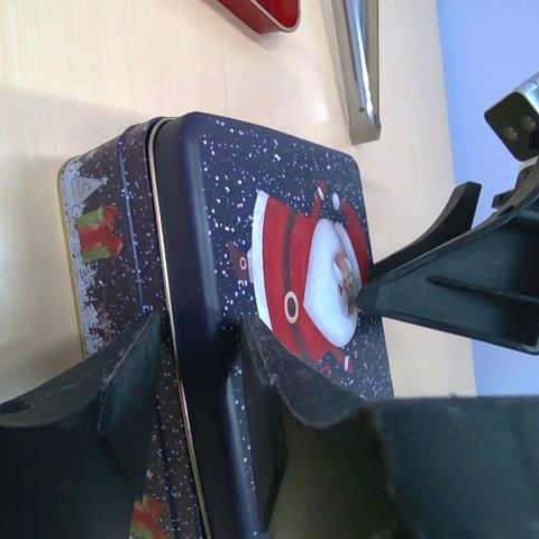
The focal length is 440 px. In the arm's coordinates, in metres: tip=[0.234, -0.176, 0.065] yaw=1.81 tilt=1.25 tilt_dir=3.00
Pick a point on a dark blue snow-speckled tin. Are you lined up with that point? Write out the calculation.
Dark blue snow-speckled tin: at (210, 219)
Where the gripper would land if lowered vertically: (200, 323)
Gap right in the picture ≈ -0.009 m (measured parallel to the ground, though from here the point appears right of the landing spot)
Gap up in the picture ≈ 0.032 m
Picture right, in the arm's axes = (cos(yaw), sin(yaw)) = (cos(1.81), sin(1.81)) = (-0.237, 0.972)
Picture up, in the arm's axes = (-sin(yaw), cos(yaw)) = (-0.972, -0.237)
Move = gap right * picture right + gap up * picture up = -0.009 * (-0.237, 0.972) + 0.032 * (-0.972, -0.237) = (-0.029, -0.016) m
New position = tip + move = (0.234, -0.176) + (-0.029, -0.016) = (0.205, -0.192) m
Distance to move = sqrt((-0.029)^2 + (-0.016)^2) = 0.033 m
Lined up (within 0.02 m)? 0.033 >= 0.02, so no
